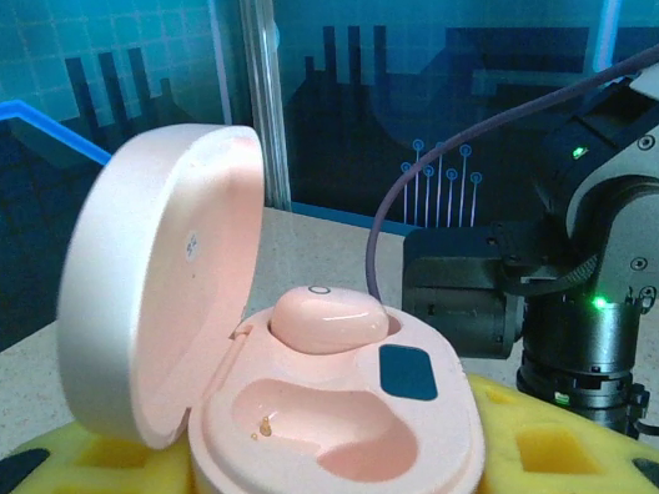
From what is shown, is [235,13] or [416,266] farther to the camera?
[235,13]

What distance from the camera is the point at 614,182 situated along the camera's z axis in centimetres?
20.2

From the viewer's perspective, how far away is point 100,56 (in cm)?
58.1

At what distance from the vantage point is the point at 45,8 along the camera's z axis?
51.6 centimetres

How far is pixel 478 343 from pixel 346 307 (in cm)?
19.0

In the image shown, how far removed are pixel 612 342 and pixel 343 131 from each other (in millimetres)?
606

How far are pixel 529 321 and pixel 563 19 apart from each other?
457mm

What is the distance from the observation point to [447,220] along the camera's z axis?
75.7 cm

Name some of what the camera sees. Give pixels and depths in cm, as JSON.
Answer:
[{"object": "open pink charging case", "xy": [343, 427], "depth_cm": 7.2}, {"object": "pink earbud", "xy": [327, 318], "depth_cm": 8.7}]

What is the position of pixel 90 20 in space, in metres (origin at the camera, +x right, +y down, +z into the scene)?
(-0.284, -0.269, 0.561)

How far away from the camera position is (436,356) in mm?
85

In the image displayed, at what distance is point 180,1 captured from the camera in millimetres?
657

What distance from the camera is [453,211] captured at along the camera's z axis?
2.409 ft

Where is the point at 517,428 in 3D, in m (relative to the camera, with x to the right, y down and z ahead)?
(0.028, 0.027, 0.073)

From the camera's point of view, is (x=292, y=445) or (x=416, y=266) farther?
(x=416, y=266)

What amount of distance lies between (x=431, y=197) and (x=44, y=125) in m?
0.531

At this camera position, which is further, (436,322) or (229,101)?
(229,101)

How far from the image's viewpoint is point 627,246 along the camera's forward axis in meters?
0.202
